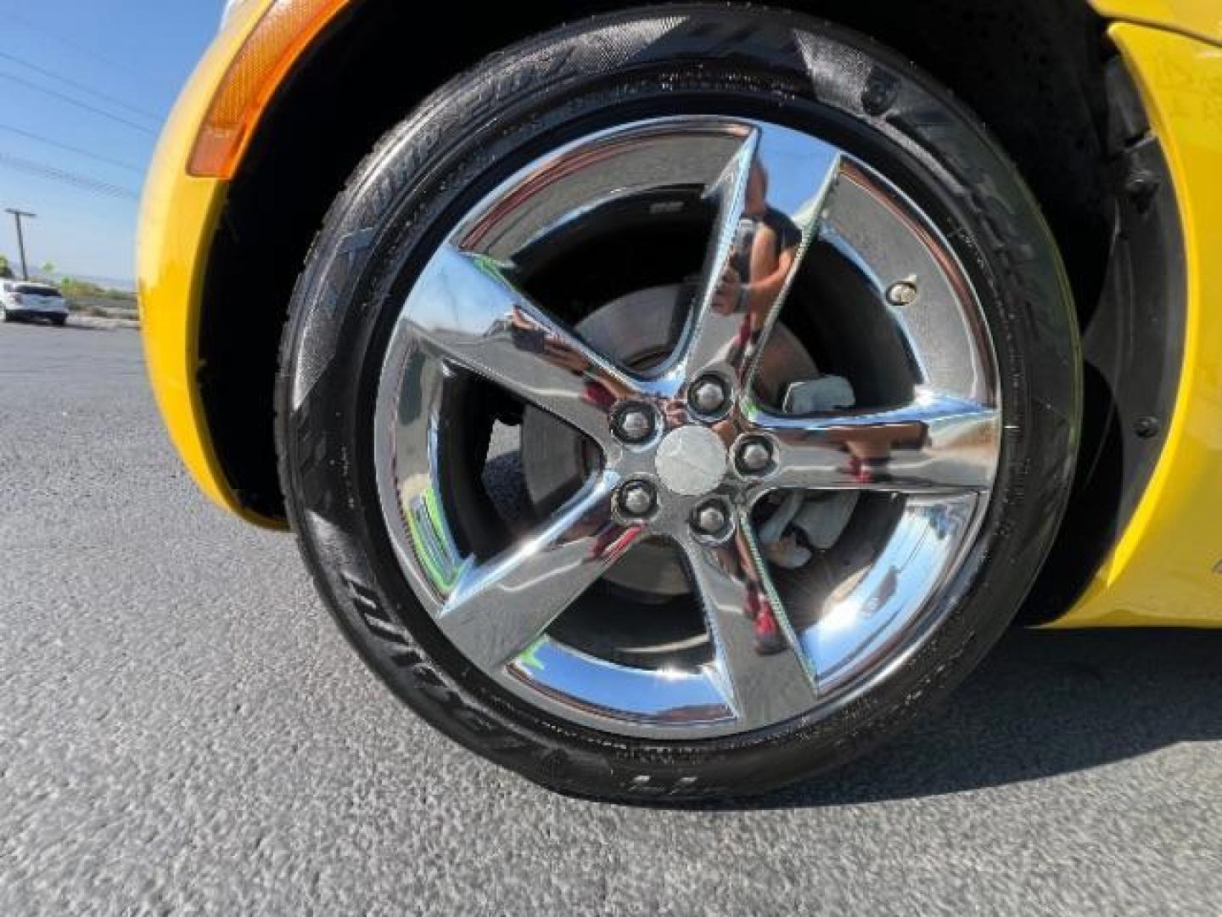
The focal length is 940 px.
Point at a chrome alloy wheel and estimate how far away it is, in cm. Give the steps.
Pixel: (692, 430)
Endpoints: (457, 646), (927, 220)
Apparent size = sqrt((927 - 457)^2 + (646 - 220)^2) = 634 px
Actual size ≈ 50.5 cm
Depth = focal length * actual size / apparent size = 940 * 50.5 / 634 = 74.9 cm
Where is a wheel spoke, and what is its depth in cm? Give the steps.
Pixel: (757, 246)
Endpoints: (691, 378), (796, 133)
Apparent size = sqrt((796 - 691)^2 + (378 - 133)^2) = 267 px
Actual size ≈ 20.7 cm
Depth = focal length * actual size / apparent size = 940 * 20.7 / 267 = 72.9 cm
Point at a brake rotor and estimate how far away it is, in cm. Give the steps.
Pixel: (639, 350)
Endpoints: (605, 577), (688, 289)
Apparent size = sqrt((688 - 605)^2 + (577 - 289)^2) = 300 px
Actual size ≈ 26.7 cm
Depth = focal length * actual size / apparent size = 940 * 26.7 / 300 = 83.7 cm
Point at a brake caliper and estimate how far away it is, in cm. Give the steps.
Pixel: (808, 508)
Endpoints: (796, 569), (827, 375)
Apparent size = sqrt((827 - 796)^2 + (569 - 375)^2) = 196 px
Actual size ≈ 17.6 cm
Depth = focal length * actual size / apparent size = 940 * 17.6 / 196 = 84.4 cm
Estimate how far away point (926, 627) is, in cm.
77.7
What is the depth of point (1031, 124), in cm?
80.5
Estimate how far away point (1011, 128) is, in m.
0.817
